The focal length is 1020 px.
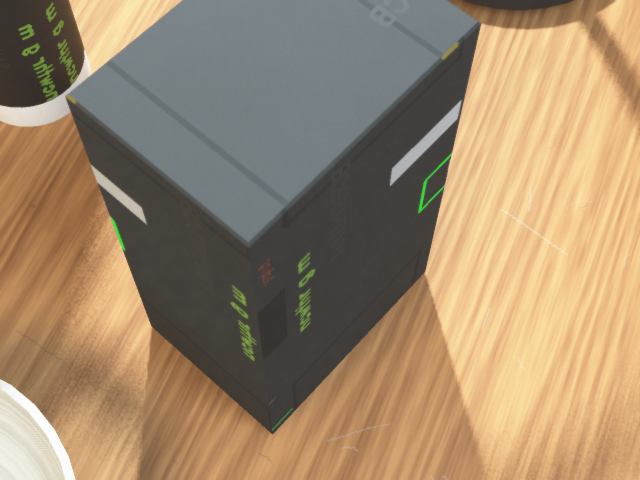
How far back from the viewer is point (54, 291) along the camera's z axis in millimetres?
422

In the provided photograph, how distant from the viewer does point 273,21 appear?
28.1 centimetres

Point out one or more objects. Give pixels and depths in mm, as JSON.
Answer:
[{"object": "box", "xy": [277, 176], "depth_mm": 259}]

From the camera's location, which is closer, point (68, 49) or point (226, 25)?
point (226, 25)

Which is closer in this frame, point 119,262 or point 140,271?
point 140,271

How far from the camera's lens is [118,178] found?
0.29 metres

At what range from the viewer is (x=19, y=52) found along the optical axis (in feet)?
1.35

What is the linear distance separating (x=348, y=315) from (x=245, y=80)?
12.4 cm

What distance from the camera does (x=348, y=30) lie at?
0.919 ft

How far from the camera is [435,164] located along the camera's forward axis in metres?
0.34

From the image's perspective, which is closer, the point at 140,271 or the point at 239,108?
the point at 239,108

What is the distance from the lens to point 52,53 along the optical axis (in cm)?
42.5

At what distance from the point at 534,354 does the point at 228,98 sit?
0.646ft

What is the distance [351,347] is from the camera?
406 millimetres

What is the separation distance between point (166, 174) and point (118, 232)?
0.278ft

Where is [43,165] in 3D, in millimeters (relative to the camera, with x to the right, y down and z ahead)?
(-121, -33, 449)

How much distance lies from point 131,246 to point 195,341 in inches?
2.04

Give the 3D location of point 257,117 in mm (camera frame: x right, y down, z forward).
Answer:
(-16, -32, 267)
